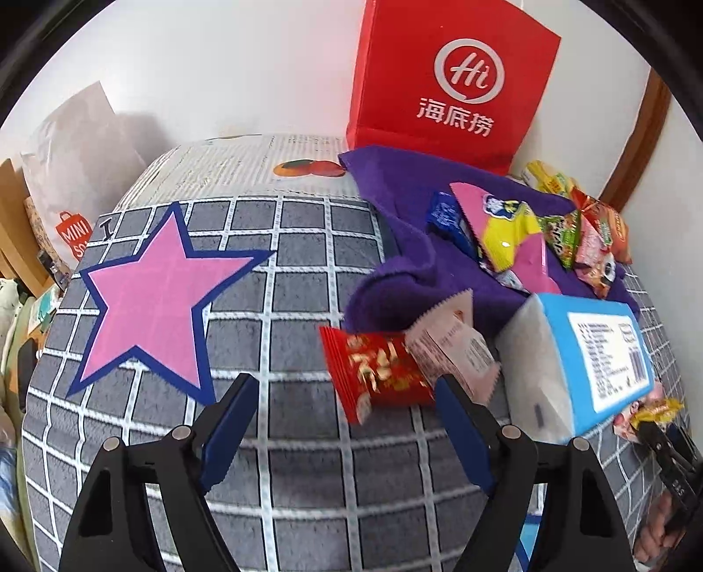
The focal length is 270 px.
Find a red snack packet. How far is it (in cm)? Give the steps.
Position in the image: (372, 368)
Edges: (332, 377), (410, 355)
Size in pixels = √((410 − 332)² + (377 − 355)²) = 81 px
True size ≈ 4.1 cm
Distance from the camera = focal length × true size ÷ size in pixels = 270 × 4.1 ÷ 81 = 13.7 cm
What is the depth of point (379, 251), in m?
0.210
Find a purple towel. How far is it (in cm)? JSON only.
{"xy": [428, 271], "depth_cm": 14.3}
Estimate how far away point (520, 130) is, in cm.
23.8
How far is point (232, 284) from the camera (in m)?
0.174
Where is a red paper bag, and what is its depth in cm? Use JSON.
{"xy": [450, 102], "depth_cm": 22.2}
